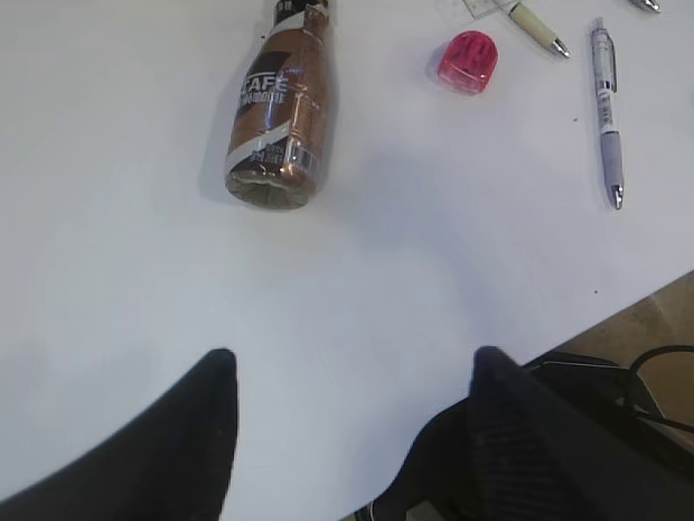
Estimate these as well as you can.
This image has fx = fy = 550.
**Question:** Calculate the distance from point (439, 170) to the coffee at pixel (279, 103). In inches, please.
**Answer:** 4.9

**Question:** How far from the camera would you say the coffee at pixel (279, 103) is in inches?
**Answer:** 12.9

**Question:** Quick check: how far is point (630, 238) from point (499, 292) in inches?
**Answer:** 4.0

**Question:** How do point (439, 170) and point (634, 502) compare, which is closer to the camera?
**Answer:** point (634, 502)

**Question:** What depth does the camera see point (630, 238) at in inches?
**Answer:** 15.0

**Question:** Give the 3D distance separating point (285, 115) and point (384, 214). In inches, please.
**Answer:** 3.8

